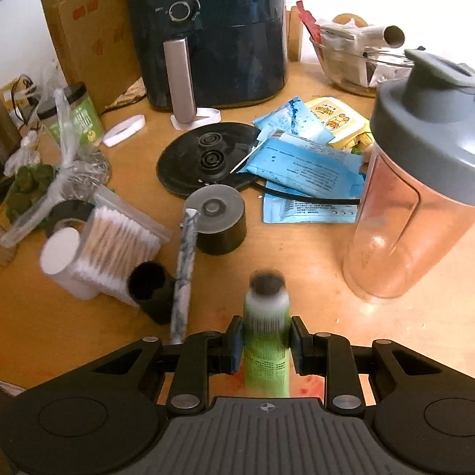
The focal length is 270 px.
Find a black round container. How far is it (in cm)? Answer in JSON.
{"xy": [220, 221], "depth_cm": 23.0}
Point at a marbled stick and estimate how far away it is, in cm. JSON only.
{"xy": [185, 272], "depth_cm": 19.7}
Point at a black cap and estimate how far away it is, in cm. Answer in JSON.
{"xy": [267, 284], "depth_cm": 12.1}
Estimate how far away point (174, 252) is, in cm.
25.1
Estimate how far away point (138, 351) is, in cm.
7.8
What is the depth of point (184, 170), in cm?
29.4
